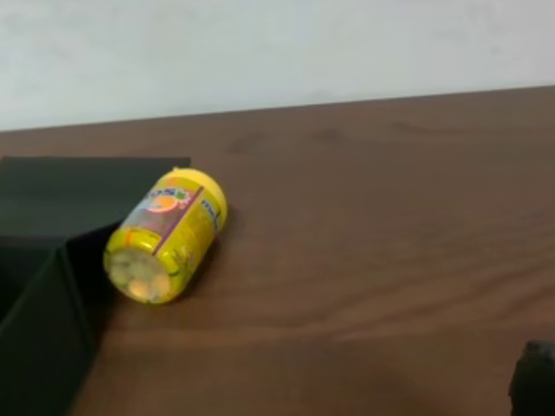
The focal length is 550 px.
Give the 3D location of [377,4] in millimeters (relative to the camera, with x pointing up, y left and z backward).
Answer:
(209, -101, -557)

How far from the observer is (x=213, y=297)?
357 mm

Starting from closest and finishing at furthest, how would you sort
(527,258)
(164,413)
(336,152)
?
1. (164,413)
2. (527,258)
3. (336,152)

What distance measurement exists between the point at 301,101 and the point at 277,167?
0.478ft

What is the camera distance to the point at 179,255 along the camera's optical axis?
1.092ft

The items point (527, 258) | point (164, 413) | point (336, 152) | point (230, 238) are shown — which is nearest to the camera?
point (164, 413)

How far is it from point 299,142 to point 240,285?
0.209 m

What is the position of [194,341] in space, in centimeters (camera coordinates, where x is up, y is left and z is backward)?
(-7.9, 5.0, -32.7)

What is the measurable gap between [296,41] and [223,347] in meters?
0.364

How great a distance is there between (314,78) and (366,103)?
64 millimetres

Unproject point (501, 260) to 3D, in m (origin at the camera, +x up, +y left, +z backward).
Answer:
(-0.034, -0.147, -0.372)

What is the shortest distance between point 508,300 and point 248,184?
0.225 m

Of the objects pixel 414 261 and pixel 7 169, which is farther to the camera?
pixel 7 169

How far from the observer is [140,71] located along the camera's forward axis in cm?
58.1

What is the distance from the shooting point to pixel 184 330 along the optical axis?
0.334 metres

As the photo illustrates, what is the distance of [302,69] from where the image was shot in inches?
23.28

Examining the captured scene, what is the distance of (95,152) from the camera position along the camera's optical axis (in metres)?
0.543

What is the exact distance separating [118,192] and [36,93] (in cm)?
20.8

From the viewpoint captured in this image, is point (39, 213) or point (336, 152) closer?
point (39, 213)

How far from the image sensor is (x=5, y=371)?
0.230 m

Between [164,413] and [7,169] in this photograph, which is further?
[7,169]

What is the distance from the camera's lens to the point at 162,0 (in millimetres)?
541

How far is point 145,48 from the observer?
56.7cm
